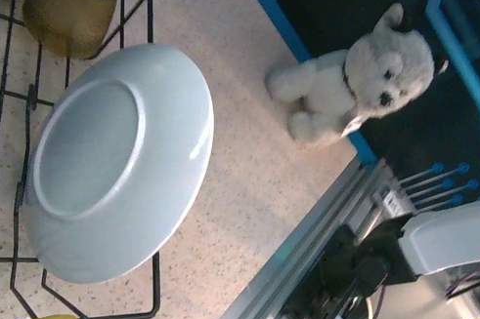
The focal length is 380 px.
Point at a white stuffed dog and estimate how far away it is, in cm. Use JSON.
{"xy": [358, 77], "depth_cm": 50.5}
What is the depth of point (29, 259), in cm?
31.7
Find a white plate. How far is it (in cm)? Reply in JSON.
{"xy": [117, 161], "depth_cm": 25.7}
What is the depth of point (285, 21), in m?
0.704
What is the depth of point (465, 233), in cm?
38.6
